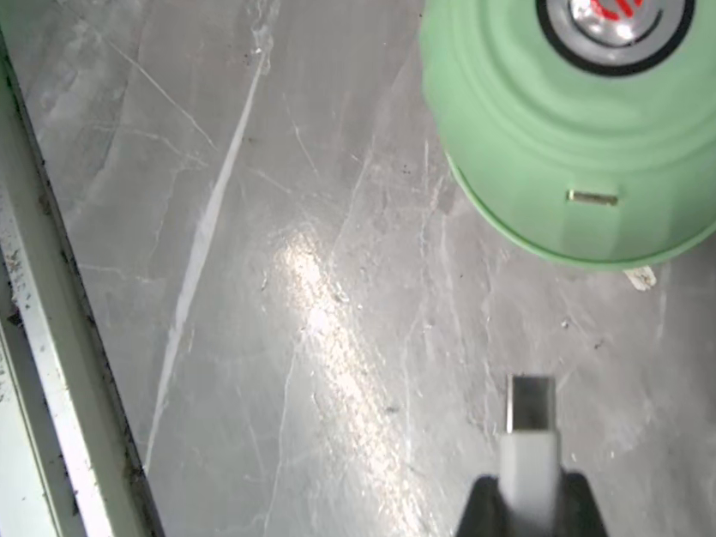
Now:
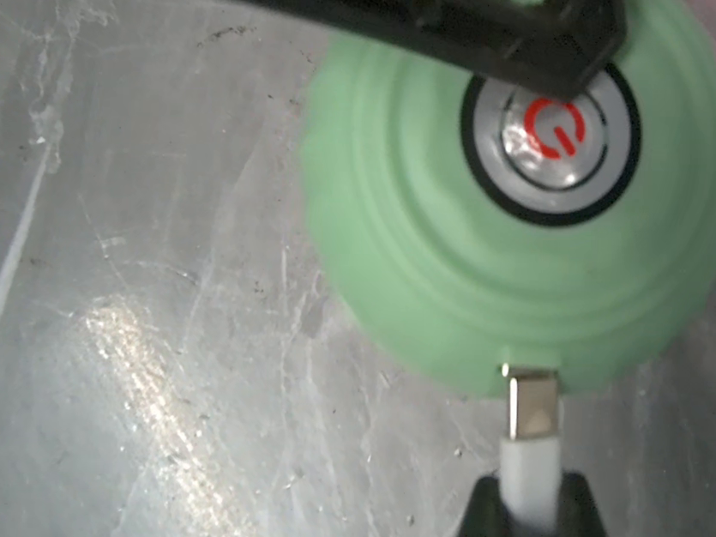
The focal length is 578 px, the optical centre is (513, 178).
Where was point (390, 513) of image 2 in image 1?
[503, 367]
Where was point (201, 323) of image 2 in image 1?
[362, 195]
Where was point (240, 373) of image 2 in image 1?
[389, 238]
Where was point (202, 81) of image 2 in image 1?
[369, 4]
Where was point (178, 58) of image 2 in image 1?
out of view
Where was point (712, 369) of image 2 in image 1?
out of view
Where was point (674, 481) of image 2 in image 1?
out of view
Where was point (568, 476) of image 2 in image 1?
on the gripper
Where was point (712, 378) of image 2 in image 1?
out of view
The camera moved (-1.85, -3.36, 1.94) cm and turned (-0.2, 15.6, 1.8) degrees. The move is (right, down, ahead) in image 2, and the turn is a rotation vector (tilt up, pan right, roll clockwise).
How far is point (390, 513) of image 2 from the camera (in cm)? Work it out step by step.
Same point in image 1: (503, 367)
Lens distortion: small, but non-square pixels can throw off triangulation
Depth ≈ 17.9 cm
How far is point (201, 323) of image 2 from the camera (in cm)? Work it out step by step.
Same point in image 1: (362, 195)
Lens distortion: small, but non-square pixels can throw off triangulation
Depth ≈ 17.8 cm
